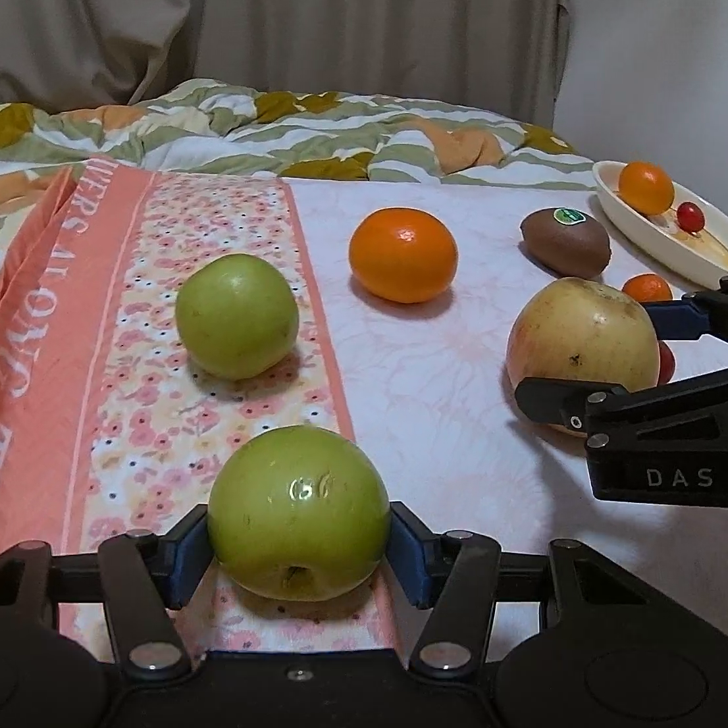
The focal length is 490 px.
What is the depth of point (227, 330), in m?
0.189
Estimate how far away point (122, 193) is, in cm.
34.8
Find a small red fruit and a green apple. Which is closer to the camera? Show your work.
Small red fruit: pixel (688, 216), depth ≈ 34.1 cm
Green apple: pixel (297, 503), depth ≈ 12.2 cm
Depths: 12.2 < 34.1
Answer: green apple
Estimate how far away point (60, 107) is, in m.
1.041
